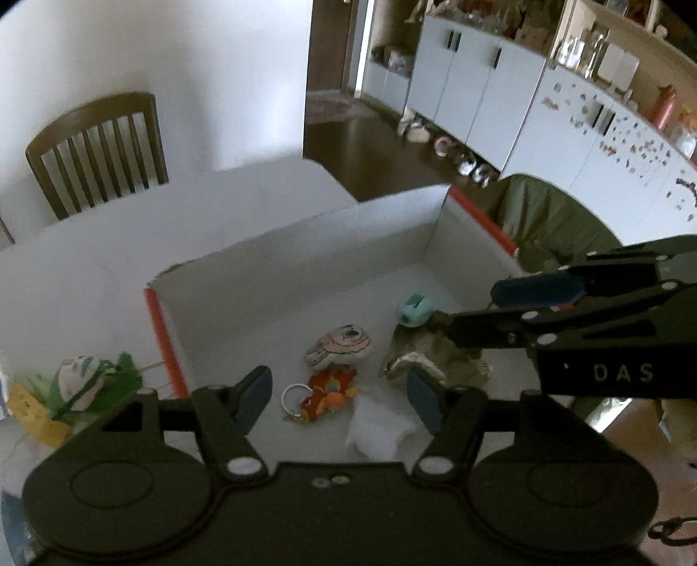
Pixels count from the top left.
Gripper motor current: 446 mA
I need to know: is the white box at x=331, y=270 nearer the camera than the spot at x=288, y=247 is? Answer yes or no.
No
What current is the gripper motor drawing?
The gripper motor is drawing 446 mA.
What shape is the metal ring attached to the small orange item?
Round
Depth to the white cloth at x=379, y=429, please. Report lengths in metres.
0.218
what's the real distance the white box at x=331, y=270 to the cream pouch at x=340, y=351
Report lengths in metres.
0.073
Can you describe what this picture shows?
A black gripper is held over an open box containing several small items on a pale table, with a wooden chair and white cabinets in the room behind.
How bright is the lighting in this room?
Rather dim
